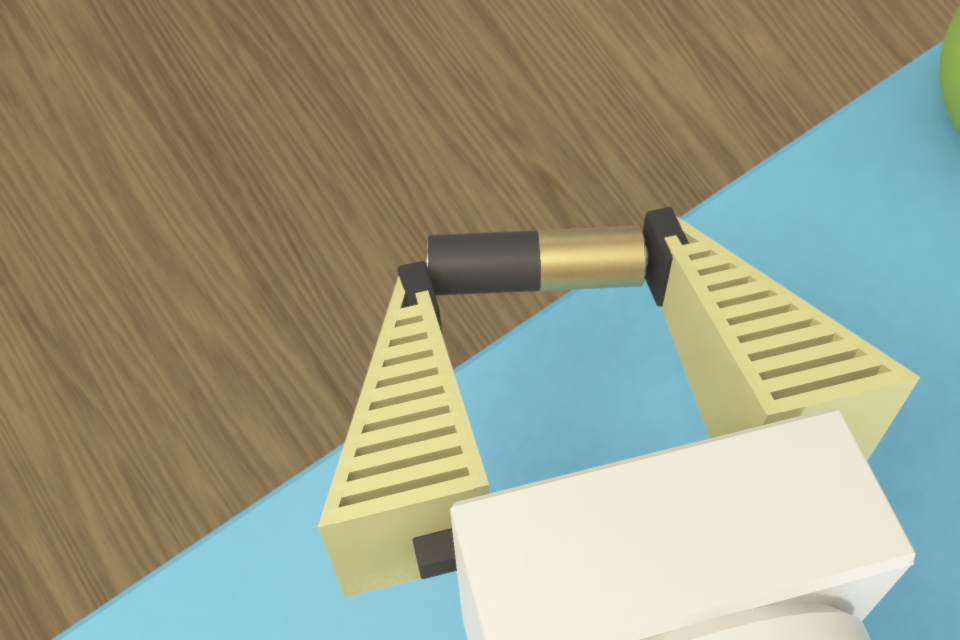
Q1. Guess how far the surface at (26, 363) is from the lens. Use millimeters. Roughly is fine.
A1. 1226 millimeters

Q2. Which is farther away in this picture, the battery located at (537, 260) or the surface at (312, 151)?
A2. the surface at (312, 151)

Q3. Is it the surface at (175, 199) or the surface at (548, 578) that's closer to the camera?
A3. the surface at (548, 578)

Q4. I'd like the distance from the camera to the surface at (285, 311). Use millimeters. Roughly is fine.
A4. 1233 millimeters

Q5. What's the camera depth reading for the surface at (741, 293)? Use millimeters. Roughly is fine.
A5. 218 millimeters

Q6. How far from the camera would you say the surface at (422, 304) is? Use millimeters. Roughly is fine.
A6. 222 millimeters

